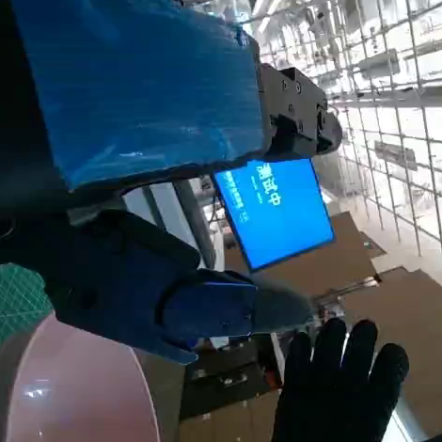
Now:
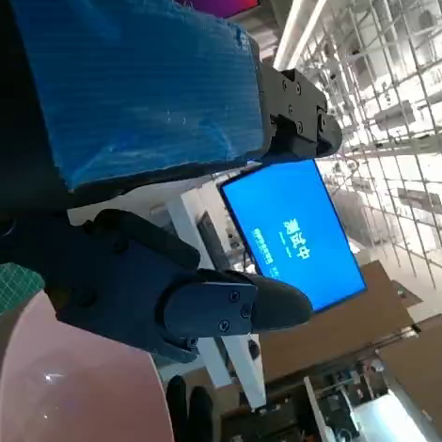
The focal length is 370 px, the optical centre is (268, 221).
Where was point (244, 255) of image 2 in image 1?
[214, 198]
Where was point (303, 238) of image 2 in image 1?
[275, 184]
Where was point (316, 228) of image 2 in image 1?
[290, 177]
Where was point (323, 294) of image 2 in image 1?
[292, 242]
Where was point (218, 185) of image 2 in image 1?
hidden
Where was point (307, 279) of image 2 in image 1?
[276, 226]
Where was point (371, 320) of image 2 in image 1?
[337, 268]
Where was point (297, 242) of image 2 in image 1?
[269, 188]
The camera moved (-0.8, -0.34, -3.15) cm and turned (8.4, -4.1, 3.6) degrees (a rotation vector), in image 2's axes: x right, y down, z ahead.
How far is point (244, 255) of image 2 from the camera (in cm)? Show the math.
Match in image 1: (214, 198)
Lens distortion: small
With the camera's turn undone = (214, 198) rotated by (-8.4, 4.1, -3.6) degrees = (241, 255)
Disparity in x = 241 − 244 = -3 px, too small to triangulate
Depth ≈ 134.9 cm
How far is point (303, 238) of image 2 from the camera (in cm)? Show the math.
Match in image 1: (275, 184)
Lens distortion: small
With the camera's turn undone = (275, 184) rotated by (-8.4, 4.1, -3.6) degrees = (301, 237)
Disparity in x = 301 − 303 = -2 px, too small to triangulate
Depth ≈ 131.6 cm
